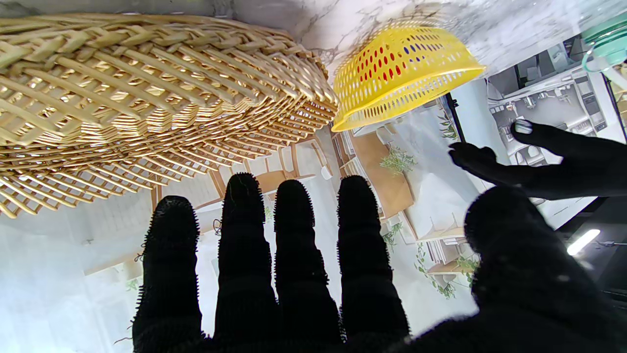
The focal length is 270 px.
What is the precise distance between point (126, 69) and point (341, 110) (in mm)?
223

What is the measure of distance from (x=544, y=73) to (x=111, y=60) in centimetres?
275.1

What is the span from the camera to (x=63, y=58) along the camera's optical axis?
0.117m

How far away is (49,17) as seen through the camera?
0.431 feet

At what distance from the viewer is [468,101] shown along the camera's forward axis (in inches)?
61.62

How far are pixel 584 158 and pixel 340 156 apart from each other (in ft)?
2.568

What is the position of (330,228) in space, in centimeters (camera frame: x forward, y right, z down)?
(88.7, 7.7, 16.1)

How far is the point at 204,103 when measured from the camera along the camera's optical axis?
13.4 centimetres

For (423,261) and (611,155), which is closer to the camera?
(611,155)

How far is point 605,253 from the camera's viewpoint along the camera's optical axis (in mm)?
3008

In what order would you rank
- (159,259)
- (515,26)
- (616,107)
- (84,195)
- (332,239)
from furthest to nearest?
(616,107) → (332,239) → (515,26) → (84,195) → (159,259)

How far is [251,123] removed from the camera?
1.104 feet

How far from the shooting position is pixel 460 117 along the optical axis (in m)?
1.237

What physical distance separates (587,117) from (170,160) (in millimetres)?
3056

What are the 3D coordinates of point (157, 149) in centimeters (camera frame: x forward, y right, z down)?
(30.7, -17.2, -3.4)

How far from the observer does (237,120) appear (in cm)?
33.2

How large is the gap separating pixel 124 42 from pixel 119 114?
0.122ft

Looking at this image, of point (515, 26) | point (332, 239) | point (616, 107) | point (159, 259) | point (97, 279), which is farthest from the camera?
point (616, 107)

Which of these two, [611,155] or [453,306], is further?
[453,306]

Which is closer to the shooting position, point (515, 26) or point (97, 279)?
point (515, 26)

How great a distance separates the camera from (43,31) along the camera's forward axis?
0.125 metres

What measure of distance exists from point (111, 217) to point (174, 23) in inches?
21.80

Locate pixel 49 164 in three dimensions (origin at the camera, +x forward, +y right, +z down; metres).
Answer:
(0.241, -0.235, -0.013)
